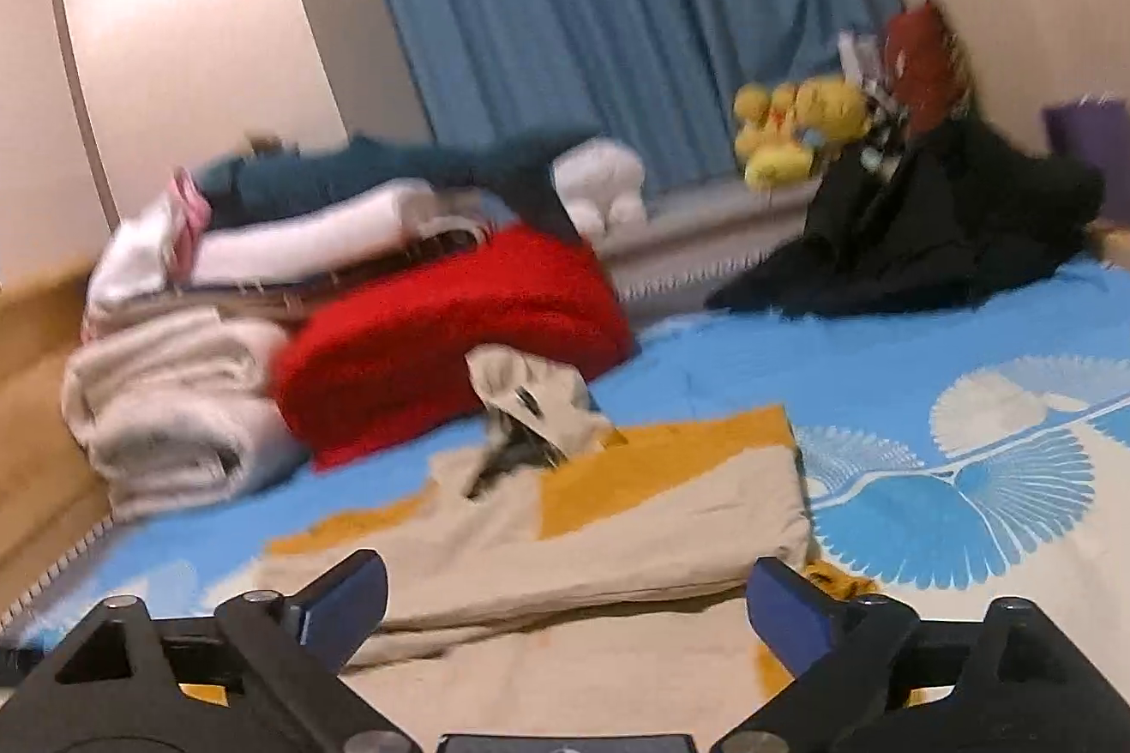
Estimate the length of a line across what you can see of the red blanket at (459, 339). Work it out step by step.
Actual span: about 58.8 cm
Opposite edges: (281, 410), (607, 281)
Span in pixels = sqrt((607 - 281)^2 + (410 - 281)^2) = 351 px
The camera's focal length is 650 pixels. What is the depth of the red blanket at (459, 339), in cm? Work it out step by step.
Distance from the camera = focal length * actual span / span in pixels = 650 * 58.8 / 351 = 108.9 cm
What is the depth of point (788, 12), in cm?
179.6
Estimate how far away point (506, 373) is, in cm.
85.1
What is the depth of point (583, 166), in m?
1.459
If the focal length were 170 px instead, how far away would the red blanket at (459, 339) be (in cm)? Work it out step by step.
Distance from the camera = focal length * actual span / span in pixels = 170 * 58.8 / 351 = 28.5 cm
